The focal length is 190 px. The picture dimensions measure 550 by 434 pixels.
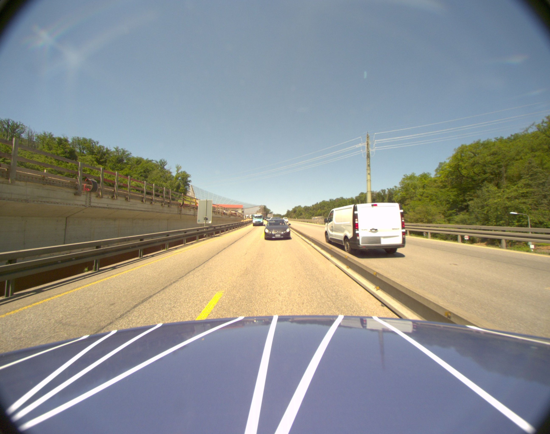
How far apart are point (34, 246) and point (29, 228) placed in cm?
85

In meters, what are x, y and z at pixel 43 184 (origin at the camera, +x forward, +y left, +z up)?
(8.24, 9.92, 1.47)

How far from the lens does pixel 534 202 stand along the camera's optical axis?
112 ft

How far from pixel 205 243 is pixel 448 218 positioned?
6945cm

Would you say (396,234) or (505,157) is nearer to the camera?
(396,234)

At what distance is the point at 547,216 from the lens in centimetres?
3412

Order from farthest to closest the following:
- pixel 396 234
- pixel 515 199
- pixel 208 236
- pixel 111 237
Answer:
pixel 515 199 → pixel 208 236 → pixel 111 237 → pixel 396 234

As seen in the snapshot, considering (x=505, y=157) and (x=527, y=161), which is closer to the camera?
(x=527, y=161)

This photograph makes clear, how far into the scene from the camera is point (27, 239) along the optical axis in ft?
27.9

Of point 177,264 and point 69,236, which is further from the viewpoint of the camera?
point 69,236

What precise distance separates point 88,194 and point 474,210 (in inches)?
2423

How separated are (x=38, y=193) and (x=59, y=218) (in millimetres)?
2076

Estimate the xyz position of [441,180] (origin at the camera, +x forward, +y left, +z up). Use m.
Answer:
(64.08, -54.99, 12.67)

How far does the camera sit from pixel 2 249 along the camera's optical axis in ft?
25.4

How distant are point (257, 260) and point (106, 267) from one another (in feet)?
18.7

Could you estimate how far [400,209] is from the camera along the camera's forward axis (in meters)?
5.22

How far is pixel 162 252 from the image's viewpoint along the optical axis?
10524mm

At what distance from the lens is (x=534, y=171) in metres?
35.8

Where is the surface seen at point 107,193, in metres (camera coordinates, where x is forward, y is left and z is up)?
(11.48, 9.99, 1.53)

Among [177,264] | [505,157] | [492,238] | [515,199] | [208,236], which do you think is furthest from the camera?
[505,157]

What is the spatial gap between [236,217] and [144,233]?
152ft

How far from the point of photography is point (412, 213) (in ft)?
17.1

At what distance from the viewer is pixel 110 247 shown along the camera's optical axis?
661cm
